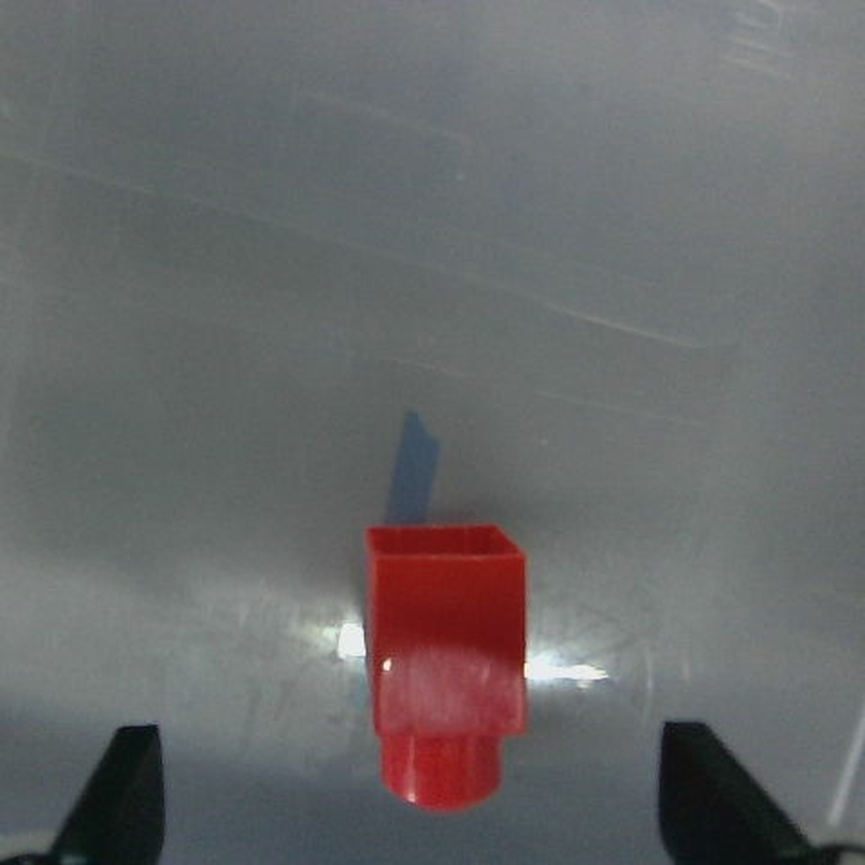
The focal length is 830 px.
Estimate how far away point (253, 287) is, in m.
0.20
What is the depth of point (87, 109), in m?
0.19
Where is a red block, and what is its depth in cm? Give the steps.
Pixel: (447, 584)
Edges: (446, 527), (446, 810)
Size in the image = 810 - 527 = 283 px
Real size ≈ 6.0 cm
Distance from the camera = focal length · real size / size in the image = 830 · 6.0 / 283 = 17.6 cm
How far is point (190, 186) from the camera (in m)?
0.19
